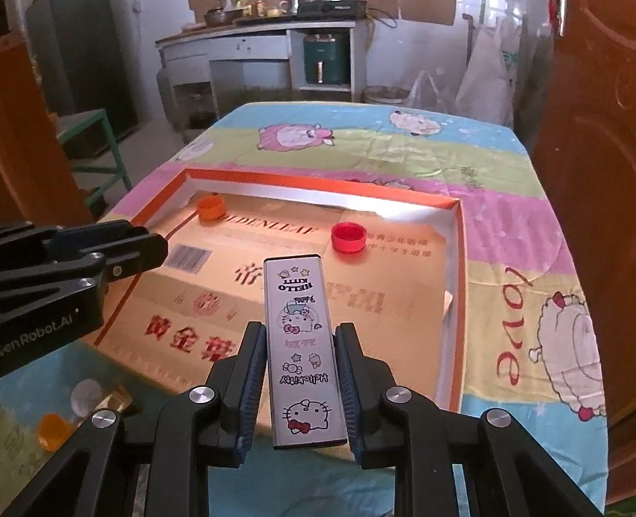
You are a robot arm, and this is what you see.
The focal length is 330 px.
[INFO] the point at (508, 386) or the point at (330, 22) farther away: The point at (330, 22)
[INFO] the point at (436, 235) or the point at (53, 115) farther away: The point at (53, 115)
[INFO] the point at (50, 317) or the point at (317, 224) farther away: The point at (317, 224)
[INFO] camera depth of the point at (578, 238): 0.581 metres
